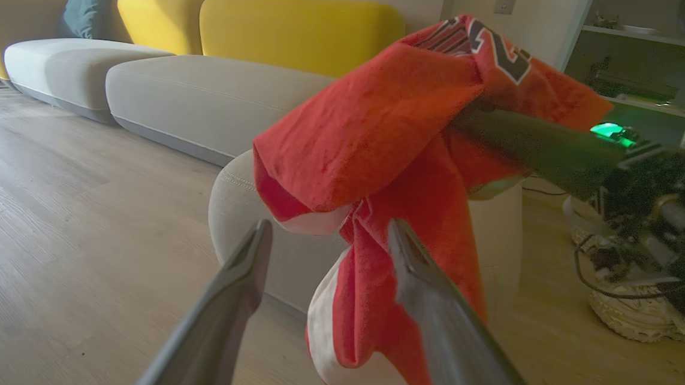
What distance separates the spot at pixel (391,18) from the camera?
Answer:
About 1227mm
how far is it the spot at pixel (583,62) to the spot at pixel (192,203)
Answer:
About 1742mm
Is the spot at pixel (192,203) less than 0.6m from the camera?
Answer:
No
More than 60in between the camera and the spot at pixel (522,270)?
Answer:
No
